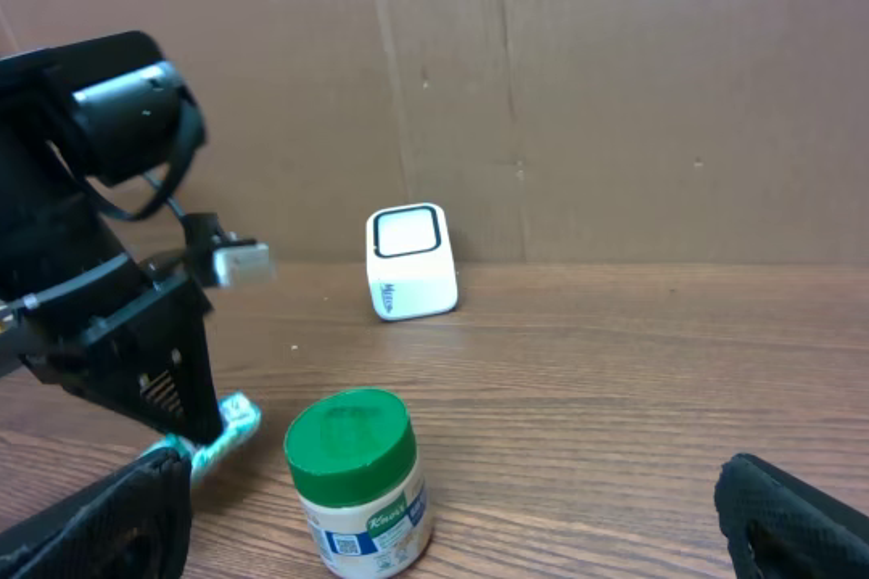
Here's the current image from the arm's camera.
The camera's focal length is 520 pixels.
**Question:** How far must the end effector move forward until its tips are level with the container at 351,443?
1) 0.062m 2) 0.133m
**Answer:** 2

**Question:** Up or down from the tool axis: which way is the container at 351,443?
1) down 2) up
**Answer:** 1

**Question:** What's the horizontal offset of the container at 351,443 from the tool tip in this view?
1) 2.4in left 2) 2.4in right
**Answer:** 1

